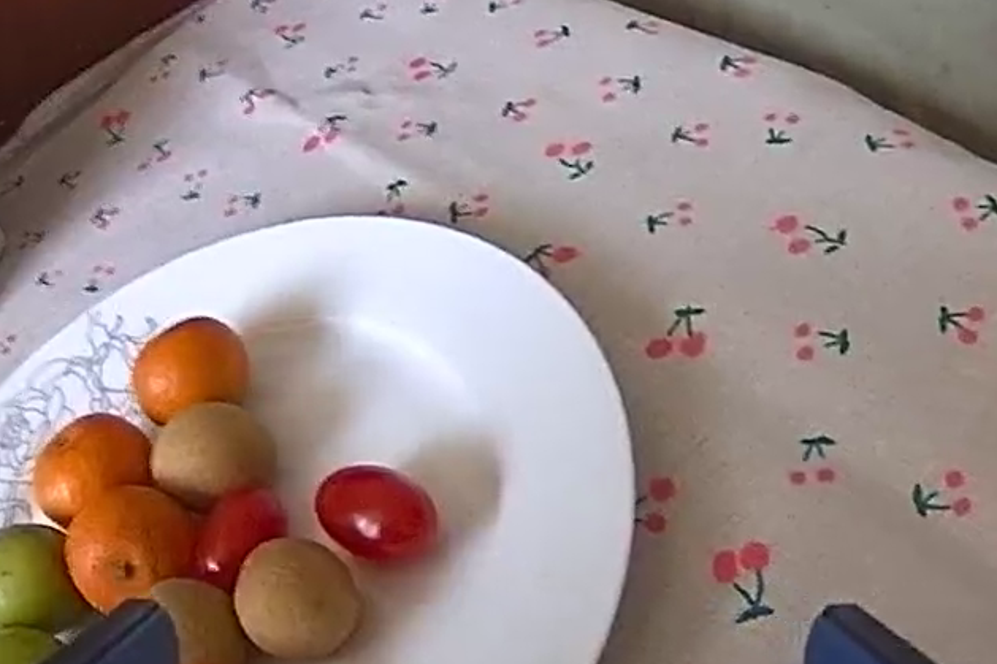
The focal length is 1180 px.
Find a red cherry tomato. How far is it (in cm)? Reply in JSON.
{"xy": [378, 511], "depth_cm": 24.5}
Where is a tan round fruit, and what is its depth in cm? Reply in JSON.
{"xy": [298, 604], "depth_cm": 23.2}
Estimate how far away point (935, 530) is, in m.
0.22
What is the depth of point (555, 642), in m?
0.22
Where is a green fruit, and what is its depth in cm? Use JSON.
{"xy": [16, 582], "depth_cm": 25.5}
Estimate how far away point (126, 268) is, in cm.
37.1
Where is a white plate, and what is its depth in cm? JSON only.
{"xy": [404, 346], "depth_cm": 29.3}
